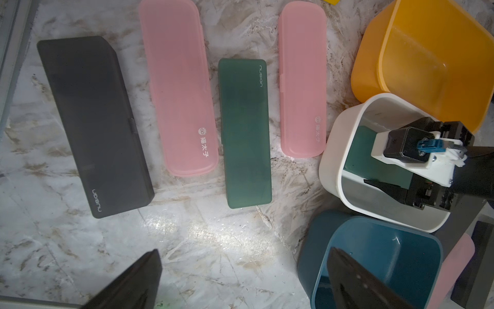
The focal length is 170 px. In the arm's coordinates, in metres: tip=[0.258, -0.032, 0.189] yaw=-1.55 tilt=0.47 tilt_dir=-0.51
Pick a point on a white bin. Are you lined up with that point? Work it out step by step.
White bin: pixel (330, 160)
Where the gripper would land: (215, 186)
Gap right in the image: about 0.173 m
Gap up in the image: about 0.037 m
Image right, in the arm's axes = (cos(yaw), sin(yaw)) = (cos(-1.55), sin(-1.55)) = (0.021, -1.000)
Image up, in the arm's axes = (-sin(yaw), cos(yaw)) = (1.000, 0.021)
Move = gap right * image right + gap up * image up = 0.173 * (0.021, -1.000) + 0.037 * (1.000, 0.021) = (0.041, -0.172) m
Target = tip + move = (0.258, -0.032) + (0.041, -0.172) = (0.299, -0.204) m
Length of the move = sqrt(0.041^2 + (-0.172)^2) = 0.177 m
Lined up (within 0.02 m)? 0.177 >= 0.02, so no
